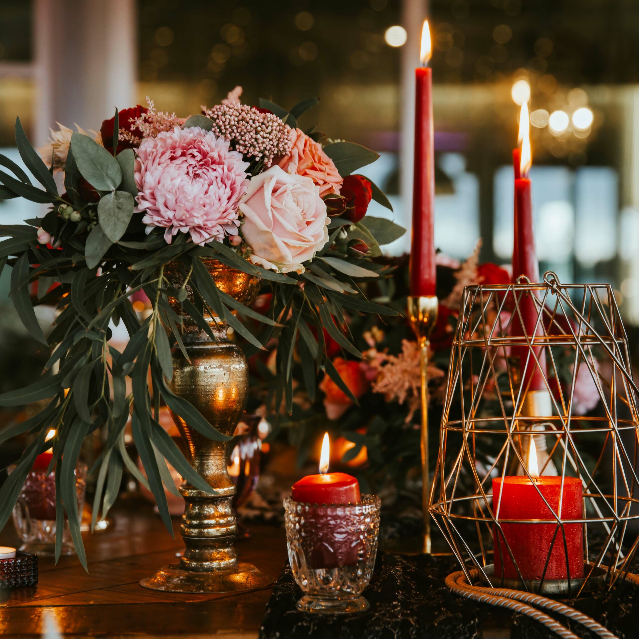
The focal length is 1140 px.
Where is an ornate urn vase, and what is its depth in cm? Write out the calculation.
Pixel: (209, 455)
Edges: (206, 591), (214, 261)
Size in the image = √((214 - 206)² + (591 - 261)²) = 330 px
Physical size ≈ 28.9 cm
Depth = focal length × physical size / size in the image = 1140 × 28.9 / 330 = 99.8 cm
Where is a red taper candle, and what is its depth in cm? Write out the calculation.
Pixel: (527, 266)
Edges: (522, 105), (532, 388)
Size in the image = √((532 - 522)² + (388 - 105)²) = 283 px
Physical size ≈ 26.8 cm
Depth = focal length × physical size / size in the image = 1140 × 26.8 / 283 = 108.0 cm
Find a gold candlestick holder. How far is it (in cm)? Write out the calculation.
Pixel: (423, 335)
Edges: (423, 295), (427, 552)
Size in the image = √((427 - 423)² + (552 - 295)²) = 257 px
Physical size ≈ 25.0 cm
Depth = focal length × physical size / size in the image = 1140 × 25.0 / 257 = 110.9 cm
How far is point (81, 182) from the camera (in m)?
0.945
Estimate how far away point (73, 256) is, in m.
0.944
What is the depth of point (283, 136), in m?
0.971
